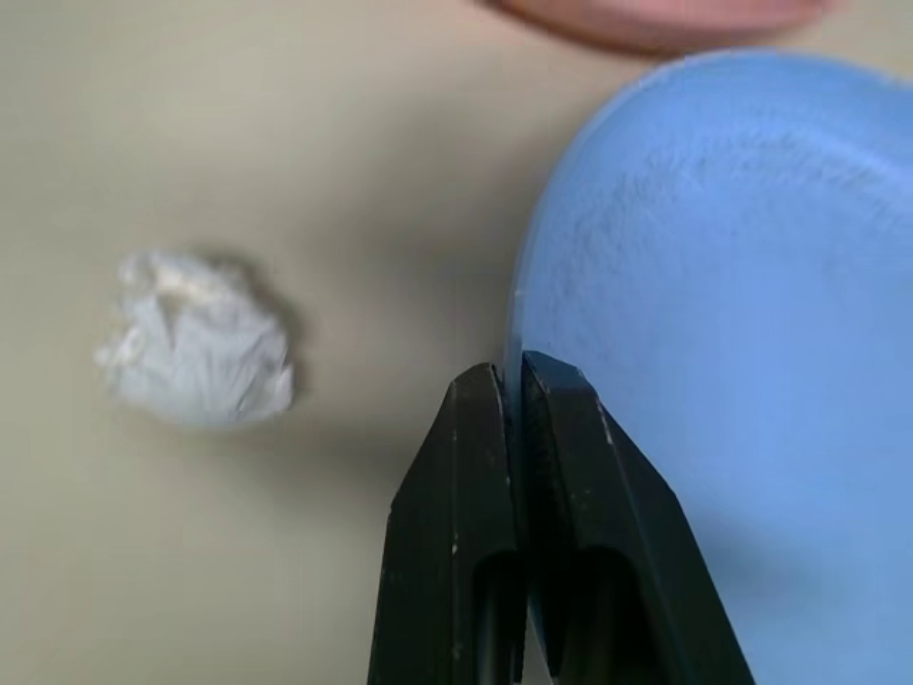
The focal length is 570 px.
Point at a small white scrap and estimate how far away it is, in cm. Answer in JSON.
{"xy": [197, 357], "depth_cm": 12.2}
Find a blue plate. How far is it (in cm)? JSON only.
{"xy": [718, 256], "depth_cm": 14.2}
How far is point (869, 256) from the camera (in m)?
0.159
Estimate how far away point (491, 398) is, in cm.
7.8
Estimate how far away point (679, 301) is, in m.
0.134
